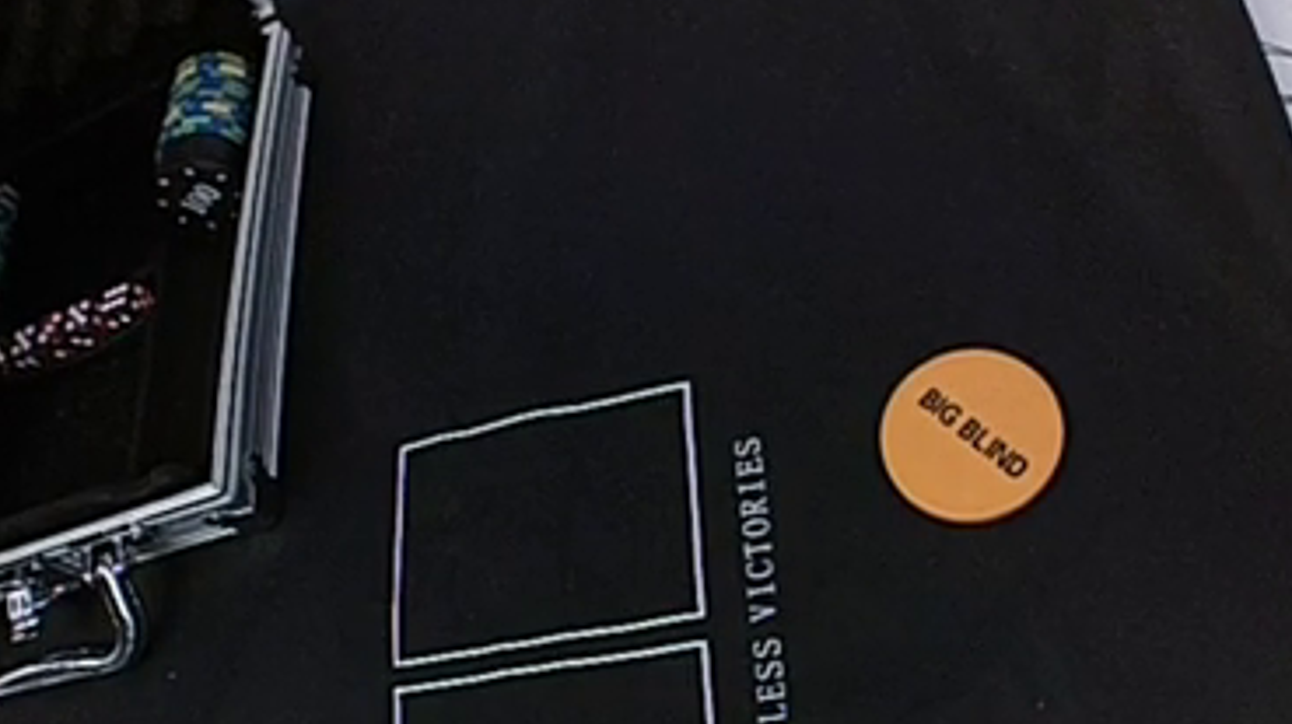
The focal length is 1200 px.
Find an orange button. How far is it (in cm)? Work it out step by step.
Location: (975, 417)
Edge pixels: (884, 437), (1062, 437)
Size in pixels = 1062 - 884 = 178 px
Actual size ≈ 4.7 cm
Distance from the camera = focal length * actual size / size in pixels = 1200 * 4.7 / 178 = 31.7 cm
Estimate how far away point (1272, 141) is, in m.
0.292
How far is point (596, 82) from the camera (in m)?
0.390
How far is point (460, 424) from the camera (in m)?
0.356
